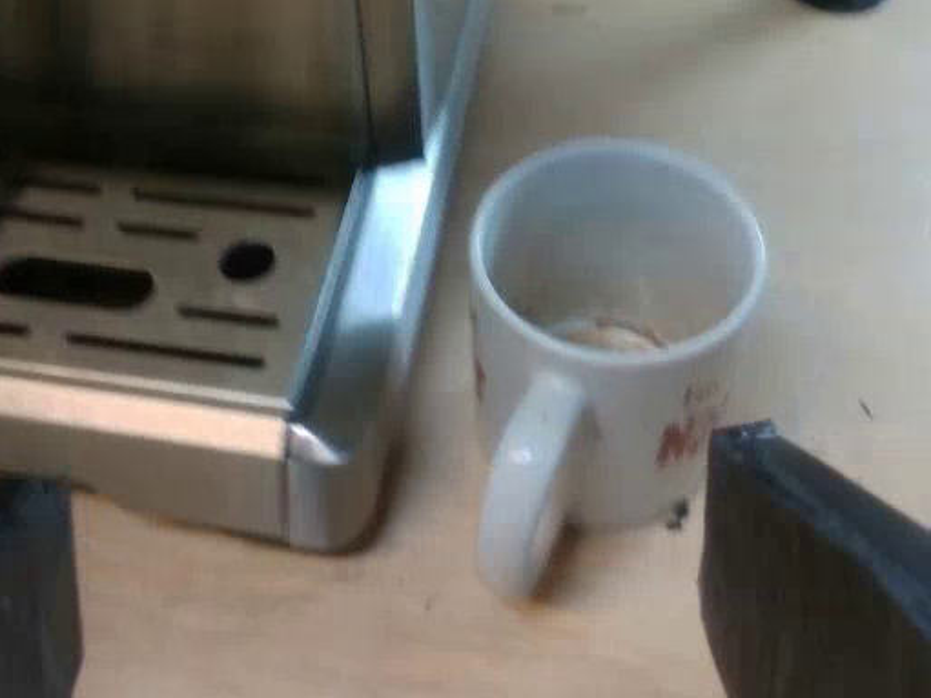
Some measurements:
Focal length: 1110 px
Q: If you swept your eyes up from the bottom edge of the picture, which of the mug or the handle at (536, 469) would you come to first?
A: the handle
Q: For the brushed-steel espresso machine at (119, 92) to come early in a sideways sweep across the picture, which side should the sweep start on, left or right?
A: left
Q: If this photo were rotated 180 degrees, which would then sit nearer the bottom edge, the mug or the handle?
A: the mug
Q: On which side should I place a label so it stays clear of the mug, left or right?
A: left
